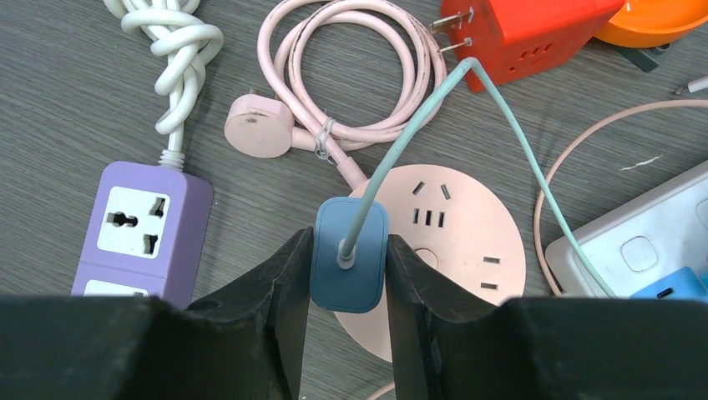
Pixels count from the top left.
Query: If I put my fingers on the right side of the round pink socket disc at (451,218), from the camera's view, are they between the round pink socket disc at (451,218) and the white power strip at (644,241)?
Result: yes
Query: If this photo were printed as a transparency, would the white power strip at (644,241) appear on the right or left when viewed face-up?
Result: right
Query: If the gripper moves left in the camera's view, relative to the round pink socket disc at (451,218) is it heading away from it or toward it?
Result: away from it
